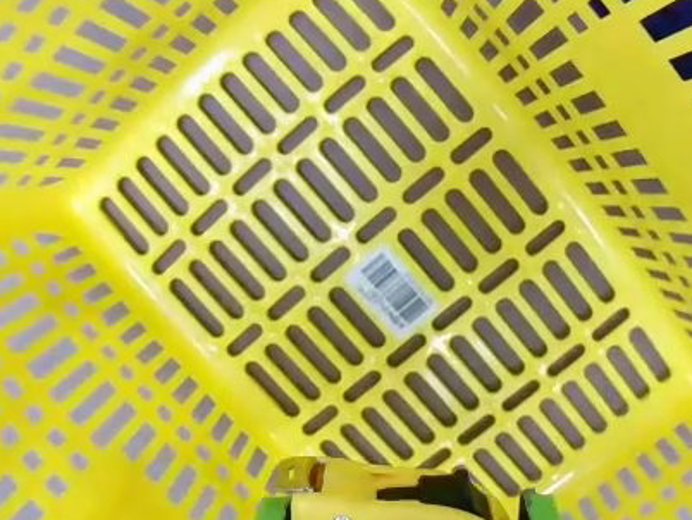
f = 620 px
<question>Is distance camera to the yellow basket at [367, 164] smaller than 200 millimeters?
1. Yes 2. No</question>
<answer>2</answer>
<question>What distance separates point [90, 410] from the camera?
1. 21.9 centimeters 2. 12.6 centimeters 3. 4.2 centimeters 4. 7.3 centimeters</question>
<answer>1</answer>
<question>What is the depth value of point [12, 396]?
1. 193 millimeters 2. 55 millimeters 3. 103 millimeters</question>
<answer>1</answer>
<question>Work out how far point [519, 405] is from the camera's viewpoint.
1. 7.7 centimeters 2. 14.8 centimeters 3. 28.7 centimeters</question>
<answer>3</answer>
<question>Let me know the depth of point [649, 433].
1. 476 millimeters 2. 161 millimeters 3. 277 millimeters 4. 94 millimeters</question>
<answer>3</answer>
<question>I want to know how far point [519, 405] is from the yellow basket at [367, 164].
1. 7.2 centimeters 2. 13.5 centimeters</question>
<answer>2</answer>
